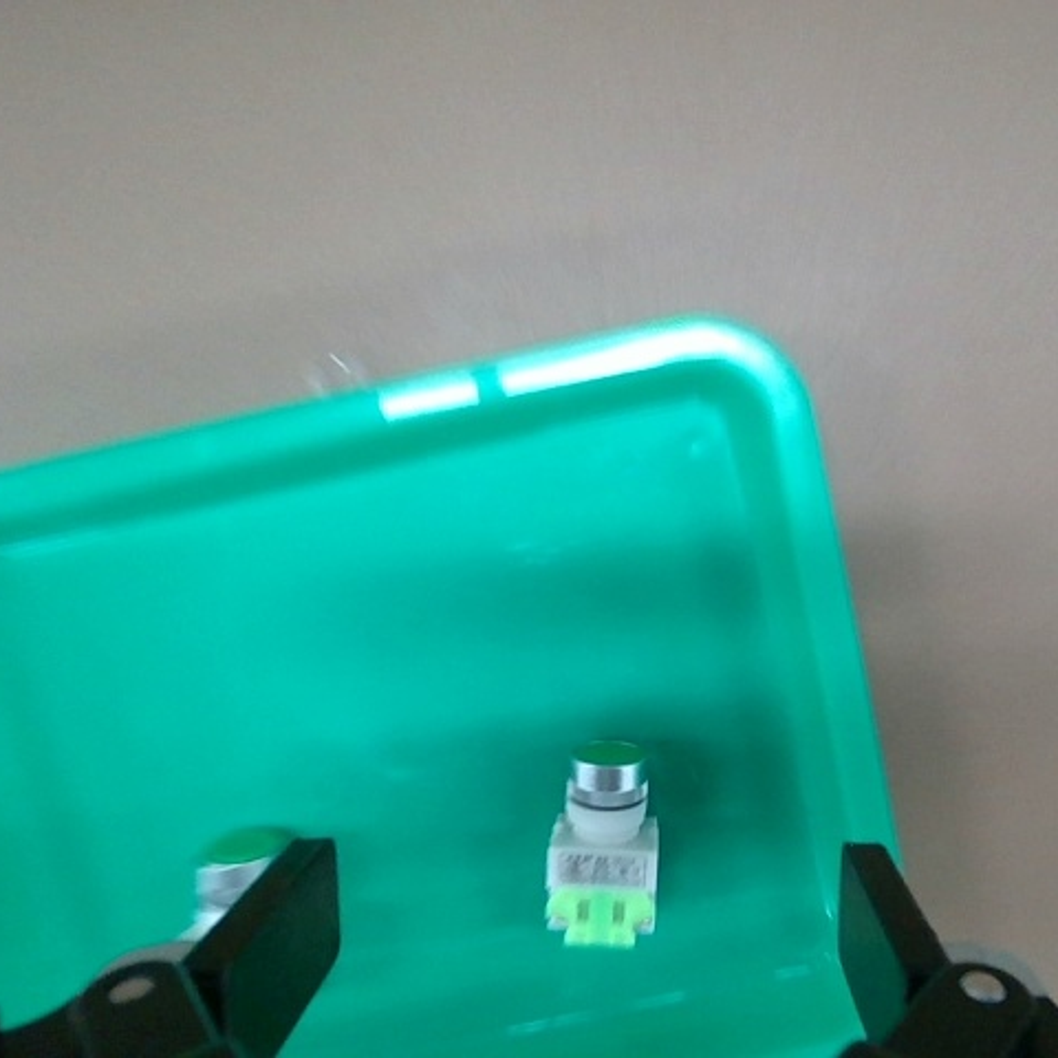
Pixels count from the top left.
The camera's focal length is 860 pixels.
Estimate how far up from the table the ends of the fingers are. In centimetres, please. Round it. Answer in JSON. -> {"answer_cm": 14}
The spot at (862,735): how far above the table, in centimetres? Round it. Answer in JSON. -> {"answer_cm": 3}
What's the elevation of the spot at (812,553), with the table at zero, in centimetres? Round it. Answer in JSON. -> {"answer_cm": 3}
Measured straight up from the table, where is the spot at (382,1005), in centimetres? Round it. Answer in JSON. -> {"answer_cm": 0}
